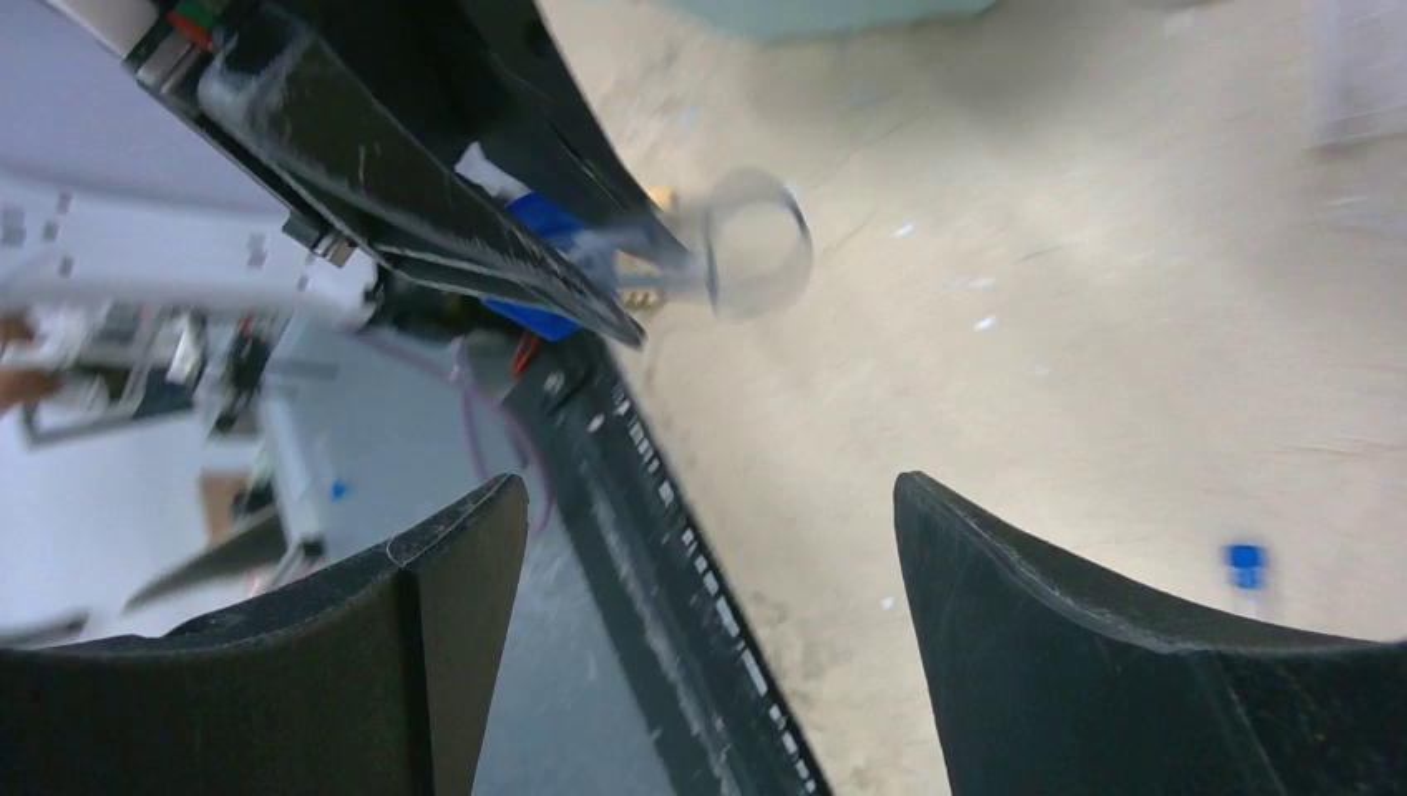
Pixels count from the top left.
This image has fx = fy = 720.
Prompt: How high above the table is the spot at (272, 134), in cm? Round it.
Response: about 33 cm

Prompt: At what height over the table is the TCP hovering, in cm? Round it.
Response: about 27 cm

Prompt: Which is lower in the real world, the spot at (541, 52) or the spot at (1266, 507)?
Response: the spot at (1266, 507)

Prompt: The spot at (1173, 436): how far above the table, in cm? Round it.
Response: about 0 cm

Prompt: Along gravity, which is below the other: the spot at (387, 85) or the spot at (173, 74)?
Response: the spot at (387, 85)

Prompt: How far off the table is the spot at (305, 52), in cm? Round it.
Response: about 33 cm

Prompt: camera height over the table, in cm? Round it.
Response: about 38 cm

